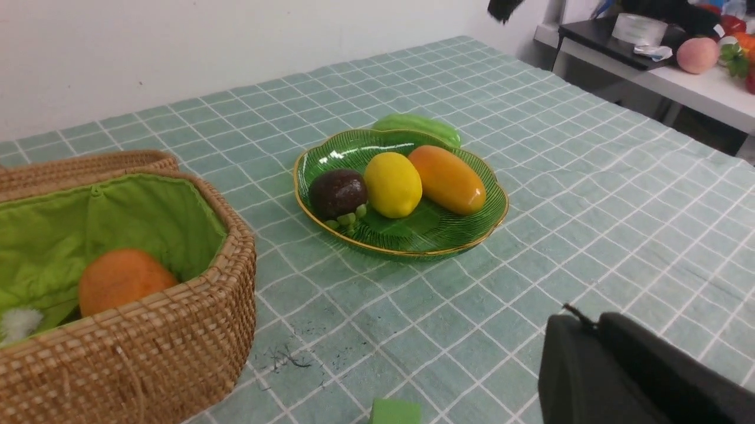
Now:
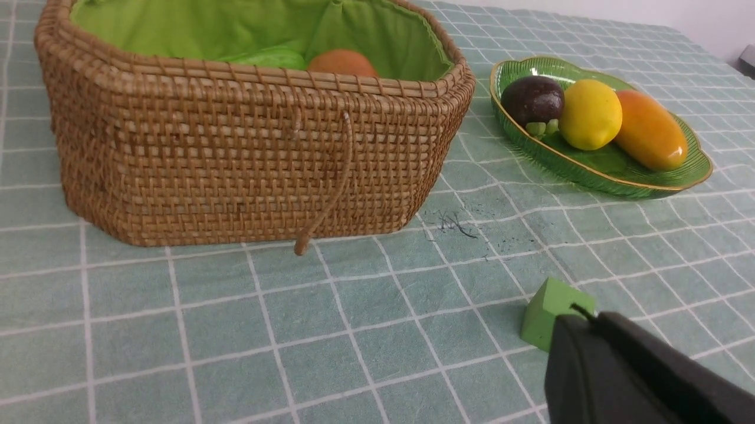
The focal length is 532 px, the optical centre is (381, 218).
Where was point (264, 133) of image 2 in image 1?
[38, 400]
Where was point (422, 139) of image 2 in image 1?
[211, 326]
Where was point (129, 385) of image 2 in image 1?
out of view
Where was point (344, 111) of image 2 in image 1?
[115, 346]
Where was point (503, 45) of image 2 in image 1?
[308, 118]
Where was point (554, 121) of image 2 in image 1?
[362, 206]
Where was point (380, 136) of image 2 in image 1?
[165, 346]
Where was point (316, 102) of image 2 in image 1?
[81, 353]
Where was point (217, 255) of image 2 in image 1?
out of view
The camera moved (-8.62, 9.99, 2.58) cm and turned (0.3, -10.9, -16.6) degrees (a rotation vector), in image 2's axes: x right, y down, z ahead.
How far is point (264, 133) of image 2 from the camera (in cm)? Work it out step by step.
In image 1: (38, 400)
Lens distortion: small
Without the rotation = (38, 400) rotated by (-0.3, 10.9, 16.6) degrees = (133, 303)
Shift in y = 303 - 133 = 170 px
Pixels from centre = 303 - 218 = 85 px
Depth = (focal length × move down - pixels from centre × move ahead) / shift = (532 × 9.99 - 85 × 2.58) / 170 = (5314.68 - 219.3) / 170 = 5095.38 / 170 = 30.0 cm
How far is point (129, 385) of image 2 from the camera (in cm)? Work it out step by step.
In image 1: out of view, so can't triangulate
Depth by eye ≈ 27.9 cm
